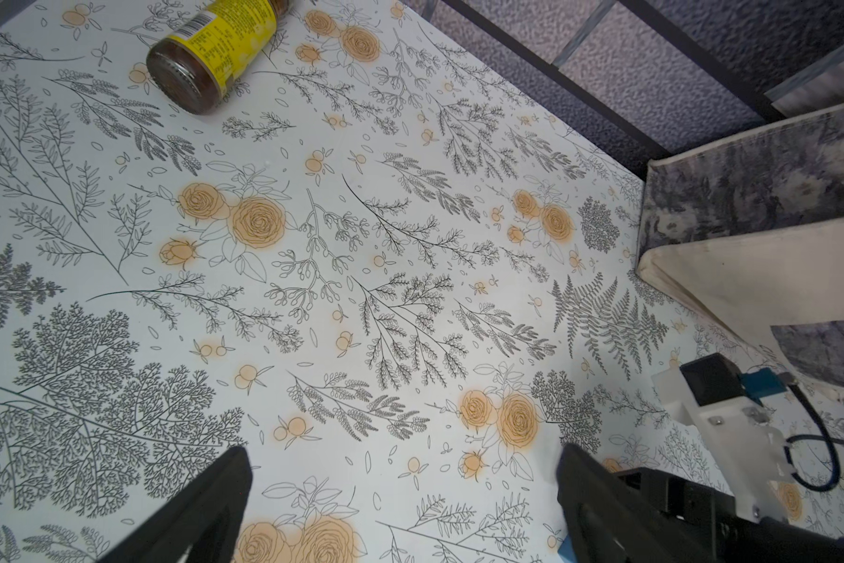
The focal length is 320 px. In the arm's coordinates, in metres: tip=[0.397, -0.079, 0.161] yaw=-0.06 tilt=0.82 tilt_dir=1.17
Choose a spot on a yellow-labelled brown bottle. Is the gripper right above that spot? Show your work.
Yellow-labelled brown bottle: pixel (198, 59)
Spot straight below the gripper: (331, 414)
Error right in the image ≈ -0.106 m
Error up in the image ≈ 0.214 m
Image right, in the arm's axes = (cos(yaw), sin(yaw)) = (cos(-0.06), sin(-0.06)) = (0.998, -0.060)
Image up, in the arm's axes = (-sin(yaw), cos(yaw)) = (0.060, 0.998)
Move = error right * image right + error up * image up = -0.106 * (0.998, -0.060) + 0.214 * (0.060, 0.998) = (-0.093, 0.220) m
Target = tip + move = (0.397, -0.079) + (-0.093, 0.220) = (0.304, 0.141) m
Length of the move = sqrt((-0.093)^2 + 0.220^2) = 0.239 m
Lined up (within 0.02 m)? 0.239 >= 0.02, so no
